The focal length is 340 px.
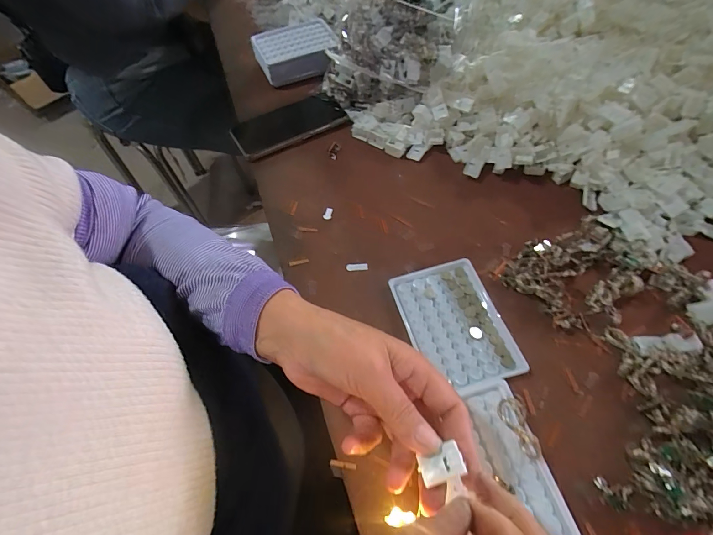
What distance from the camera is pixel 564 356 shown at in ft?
1.09

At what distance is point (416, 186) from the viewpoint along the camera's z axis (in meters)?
0.46

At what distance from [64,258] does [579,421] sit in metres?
0.41

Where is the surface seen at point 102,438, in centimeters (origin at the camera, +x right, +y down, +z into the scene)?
(-13.5, 9.1, 18.3)

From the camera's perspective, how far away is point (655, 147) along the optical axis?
0.42m

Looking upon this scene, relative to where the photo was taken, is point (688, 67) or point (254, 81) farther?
point (254, 81)

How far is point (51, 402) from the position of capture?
17.1 cm

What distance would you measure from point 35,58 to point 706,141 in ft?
4.32

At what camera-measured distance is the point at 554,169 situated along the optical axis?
0.45 metres

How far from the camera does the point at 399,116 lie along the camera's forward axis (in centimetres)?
50.8

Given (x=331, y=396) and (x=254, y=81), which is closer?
(x=331, y=396)

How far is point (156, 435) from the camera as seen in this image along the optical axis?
20.7cm

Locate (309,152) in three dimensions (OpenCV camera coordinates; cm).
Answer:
(-6.8, -16.7, 50.0)

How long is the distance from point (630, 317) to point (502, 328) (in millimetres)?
138

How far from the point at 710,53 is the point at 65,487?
70.6 centimetres

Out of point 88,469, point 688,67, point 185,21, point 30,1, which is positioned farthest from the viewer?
point 185,21

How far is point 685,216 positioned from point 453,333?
326 millimetres

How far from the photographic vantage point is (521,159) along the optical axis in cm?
44.7

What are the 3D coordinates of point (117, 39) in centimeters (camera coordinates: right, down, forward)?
(-48.8, -46.6, 70.5)

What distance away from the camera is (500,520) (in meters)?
0.16

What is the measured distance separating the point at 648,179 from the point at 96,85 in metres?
1.11

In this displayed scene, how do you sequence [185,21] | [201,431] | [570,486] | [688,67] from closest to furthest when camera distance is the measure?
[201,431], [570,486], [688,67], [185,21]
